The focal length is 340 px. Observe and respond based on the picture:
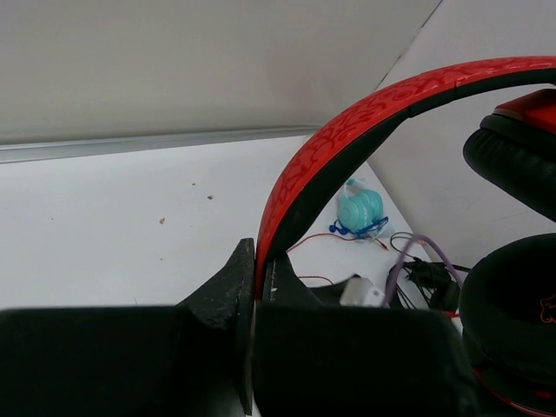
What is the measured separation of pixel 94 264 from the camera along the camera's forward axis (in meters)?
0.570

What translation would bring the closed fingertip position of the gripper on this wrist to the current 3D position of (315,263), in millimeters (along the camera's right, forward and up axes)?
(90, 609, -99)

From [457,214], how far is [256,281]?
866mm

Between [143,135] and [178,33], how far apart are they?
25.9cm

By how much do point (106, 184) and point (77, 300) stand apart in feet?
0.748

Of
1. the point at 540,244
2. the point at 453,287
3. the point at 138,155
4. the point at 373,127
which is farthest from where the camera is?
the point at 453,287

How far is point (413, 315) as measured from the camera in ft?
0.110

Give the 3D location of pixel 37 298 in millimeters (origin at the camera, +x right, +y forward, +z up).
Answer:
(-365, 512, -132)

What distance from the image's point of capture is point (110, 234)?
60.8 centimetres

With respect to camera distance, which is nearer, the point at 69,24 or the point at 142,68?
the point at 69,24

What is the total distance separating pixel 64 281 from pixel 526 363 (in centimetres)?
59.8

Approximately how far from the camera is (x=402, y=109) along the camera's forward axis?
0.106 m

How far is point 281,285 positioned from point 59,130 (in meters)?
0.724

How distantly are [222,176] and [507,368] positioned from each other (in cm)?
68.4

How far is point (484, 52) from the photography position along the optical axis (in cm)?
73.0

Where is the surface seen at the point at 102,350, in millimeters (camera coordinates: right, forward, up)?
(-16, 31, -13)

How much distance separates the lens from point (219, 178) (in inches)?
30.44

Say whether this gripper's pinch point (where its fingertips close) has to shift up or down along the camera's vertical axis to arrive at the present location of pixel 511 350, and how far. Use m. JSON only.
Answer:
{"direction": "down", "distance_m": 0.044}

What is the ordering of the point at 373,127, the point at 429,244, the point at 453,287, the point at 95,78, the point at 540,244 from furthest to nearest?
the point at 429,244, the point at 453,287, the point at 95,78, the point at 540,244, the point at 373,127

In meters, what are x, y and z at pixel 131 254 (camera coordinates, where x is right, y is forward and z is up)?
(-0.261, 0.605, -0.076)

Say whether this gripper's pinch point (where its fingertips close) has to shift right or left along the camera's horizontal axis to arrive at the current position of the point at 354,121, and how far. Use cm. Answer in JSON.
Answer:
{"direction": "right", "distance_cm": 3.1}

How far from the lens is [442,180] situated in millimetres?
869

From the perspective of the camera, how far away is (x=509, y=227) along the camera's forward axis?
2.477 ft

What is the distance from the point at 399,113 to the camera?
10.6cm

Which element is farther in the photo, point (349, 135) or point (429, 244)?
point (429, 244)

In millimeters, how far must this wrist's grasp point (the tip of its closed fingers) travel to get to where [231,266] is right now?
39

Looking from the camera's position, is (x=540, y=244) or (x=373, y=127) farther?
(x=540, y=244)
